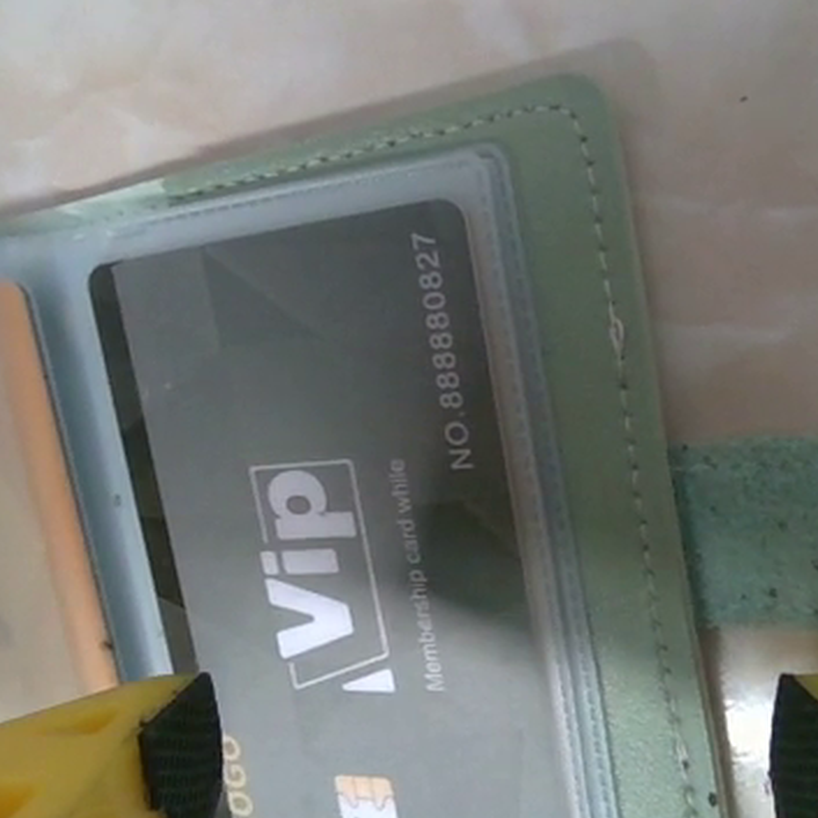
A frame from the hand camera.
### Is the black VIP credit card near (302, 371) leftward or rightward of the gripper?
left

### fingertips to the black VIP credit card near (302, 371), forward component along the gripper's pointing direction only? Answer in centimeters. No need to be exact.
Roughly 3 cm.

